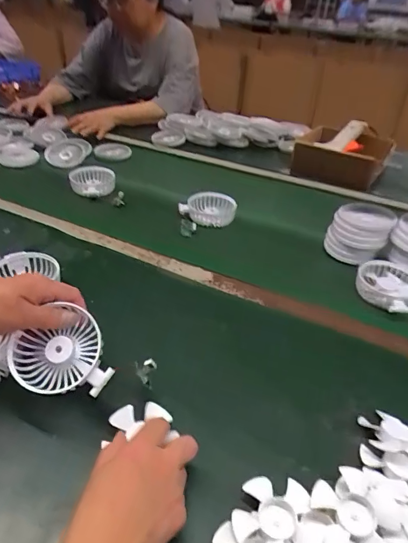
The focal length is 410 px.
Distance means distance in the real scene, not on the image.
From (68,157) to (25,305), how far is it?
71.8cm

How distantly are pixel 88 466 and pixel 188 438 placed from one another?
0.365 feet

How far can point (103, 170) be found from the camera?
2.942 feet

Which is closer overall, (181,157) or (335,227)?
(335,227)

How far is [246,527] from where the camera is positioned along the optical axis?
0.338 meters

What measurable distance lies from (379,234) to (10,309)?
21.22 inches

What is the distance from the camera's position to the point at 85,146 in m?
1.073

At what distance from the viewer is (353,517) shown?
0.351 metres

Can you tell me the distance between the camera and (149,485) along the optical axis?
0.319 metres

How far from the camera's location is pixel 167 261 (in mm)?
664

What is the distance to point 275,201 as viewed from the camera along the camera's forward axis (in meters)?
0.965

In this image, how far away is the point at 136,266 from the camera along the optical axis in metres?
0.653

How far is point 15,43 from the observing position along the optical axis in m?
2.088

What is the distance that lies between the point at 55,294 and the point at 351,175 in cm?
74.8

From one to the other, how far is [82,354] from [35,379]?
0.052 m

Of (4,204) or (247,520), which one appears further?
(4,204)

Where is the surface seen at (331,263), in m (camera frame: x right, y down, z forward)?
(0.218, -0.013, 0.698)

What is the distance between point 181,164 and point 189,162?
0.022 metres

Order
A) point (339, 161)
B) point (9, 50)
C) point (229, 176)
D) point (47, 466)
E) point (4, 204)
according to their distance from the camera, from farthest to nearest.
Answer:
point (9, 50) > point (229, 176) > point (339, 161) > point (4, 204) > point (47, 466)

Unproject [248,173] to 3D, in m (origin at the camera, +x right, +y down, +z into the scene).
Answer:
(0.113, -0.246, 1.028)

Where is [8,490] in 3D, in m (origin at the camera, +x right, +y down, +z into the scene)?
(-0.185, 0.208, 0.388)

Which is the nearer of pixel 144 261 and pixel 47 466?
pixel 47 466

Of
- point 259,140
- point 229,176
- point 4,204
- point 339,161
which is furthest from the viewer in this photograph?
point 259,140
